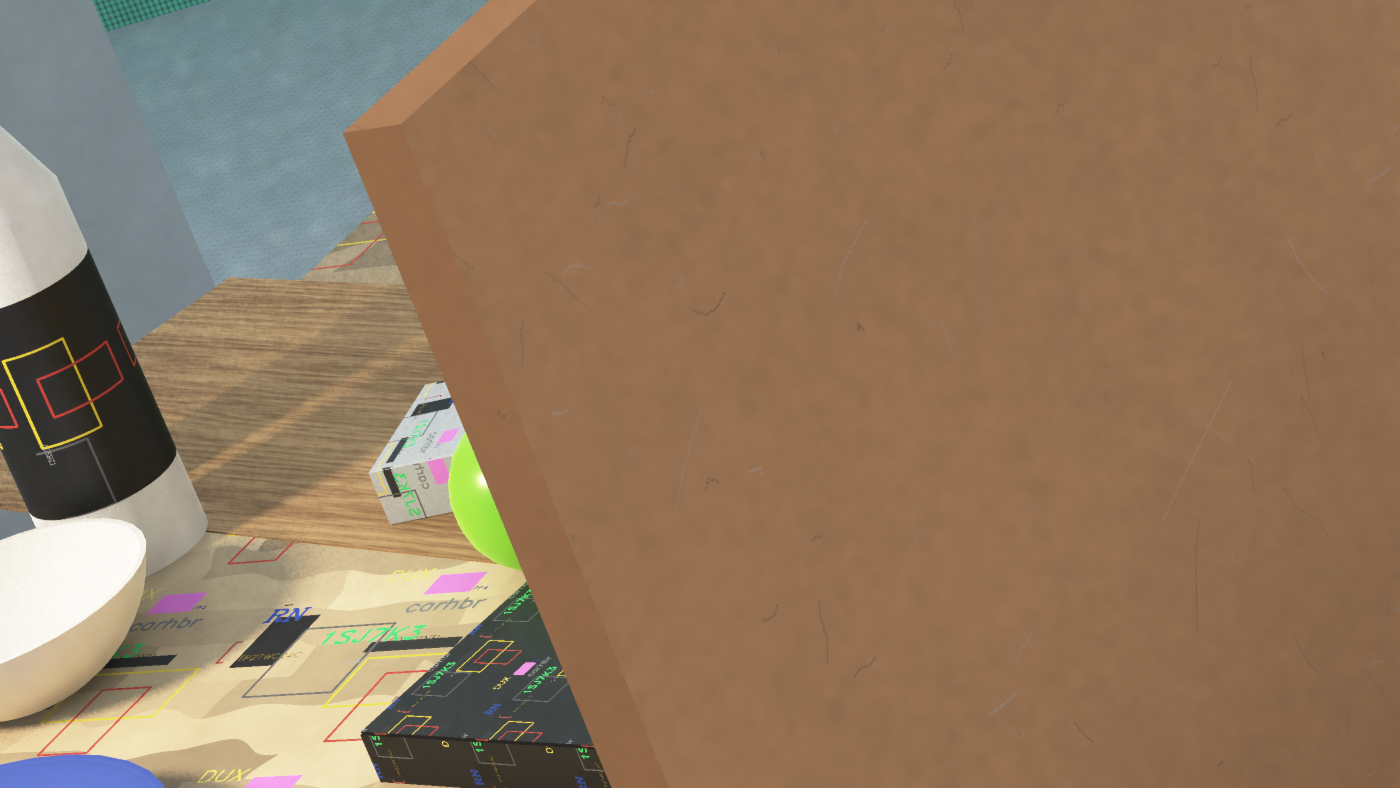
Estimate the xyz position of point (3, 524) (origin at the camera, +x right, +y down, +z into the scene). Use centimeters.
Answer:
(-40.6, 7.6, 258.8)

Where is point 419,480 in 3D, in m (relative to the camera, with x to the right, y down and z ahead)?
(-0.129, 0.040, 2.038)

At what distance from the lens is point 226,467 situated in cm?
219.0

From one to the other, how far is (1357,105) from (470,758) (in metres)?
0.435

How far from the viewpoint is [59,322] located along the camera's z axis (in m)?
2.054

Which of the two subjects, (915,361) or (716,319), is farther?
(915,361)

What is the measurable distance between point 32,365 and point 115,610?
141 mm

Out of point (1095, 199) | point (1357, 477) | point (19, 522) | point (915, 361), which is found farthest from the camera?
point (19, 522)

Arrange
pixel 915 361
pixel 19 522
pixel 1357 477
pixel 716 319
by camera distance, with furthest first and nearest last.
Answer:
1. pixel 19 522
2. pixel 1357 477
3. pixel 915 361
4. pixel 716 319

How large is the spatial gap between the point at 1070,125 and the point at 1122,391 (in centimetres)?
9.5

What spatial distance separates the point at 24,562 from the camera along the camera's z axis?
2.081m

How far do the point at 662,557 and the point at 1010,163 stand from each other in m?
0.257

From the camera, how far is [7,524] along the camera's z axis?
8.500ft

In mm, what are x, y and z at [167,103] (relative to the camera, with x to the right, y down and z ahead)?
(-649, -354, 5419)

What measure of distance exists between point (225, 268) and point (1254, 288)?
3244 mm

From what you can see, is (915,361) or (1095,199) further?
(1095,199)

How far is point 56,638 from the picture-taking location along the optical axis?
1.958 meters

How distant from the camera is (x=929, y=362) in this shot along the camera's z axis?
4.700ft

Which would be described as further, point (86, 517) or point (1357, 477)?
point (86, 517)

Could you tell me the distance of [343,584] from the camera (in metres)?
2.015

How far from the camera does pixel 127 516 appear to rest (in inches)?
82.26

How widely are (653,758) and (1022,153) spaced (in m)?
0.306

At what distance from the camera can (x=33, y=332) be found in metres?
2.050
